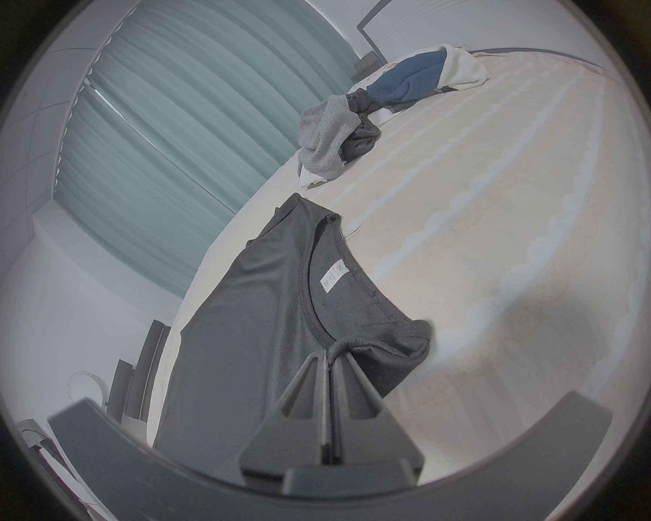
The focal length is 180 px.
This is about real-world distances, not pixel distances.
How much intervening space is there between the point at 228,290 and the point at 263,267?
0.143 meters

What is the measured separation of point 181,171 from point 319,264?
1.861 meters

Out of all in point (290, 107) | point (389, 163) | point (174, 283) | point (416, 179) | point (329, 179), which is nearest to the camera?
point (416, 179)

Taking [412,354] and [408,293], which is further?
[408,293]

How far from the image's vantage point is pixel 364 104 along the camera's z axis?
32.6 centimetres

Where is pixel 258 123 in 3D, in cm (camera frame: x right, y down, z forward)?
(-54.4, -112.4, 116.3)

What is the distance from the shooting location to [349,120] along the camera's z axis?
0.277 m

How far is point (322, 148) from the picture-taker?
0.279m

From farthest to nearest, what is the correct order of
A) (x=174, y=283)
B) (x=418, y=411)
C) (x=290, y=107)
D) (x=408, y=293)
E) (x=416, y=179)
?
(x=174, y=283) > (x=290, y=107) > (x=416, y=179) > (x=408, y=293) > (x=418, y=411)

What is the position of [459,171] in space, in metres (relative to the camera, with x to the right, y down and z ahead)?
(0.136, -0.090, 0.138)

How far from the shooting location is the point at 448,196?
135 mm

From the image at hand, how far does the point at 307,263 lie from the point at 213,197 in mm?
1743

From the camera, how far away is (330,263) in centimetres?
18.2

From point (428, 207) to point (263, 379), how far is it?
230mm

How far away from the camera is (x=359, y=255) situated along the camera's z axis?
16.9 centimetres

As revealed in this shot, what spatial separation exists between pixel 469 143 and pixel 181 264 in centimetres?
263.7

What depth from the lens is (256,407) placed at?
0.443 feet

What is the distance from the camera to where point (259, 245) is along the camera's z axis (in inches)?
13.17

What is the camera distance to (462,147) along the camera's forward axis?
0.493 feet

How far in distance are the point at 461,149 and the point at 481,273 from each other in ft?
0.525

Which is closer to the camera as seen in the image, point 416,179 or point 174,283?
point 416,179

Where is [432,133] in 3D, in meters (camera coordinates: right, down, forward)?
(0.162, -0.192, 0.203)

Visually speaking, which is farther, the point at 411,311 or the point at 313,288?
the point at 313,288
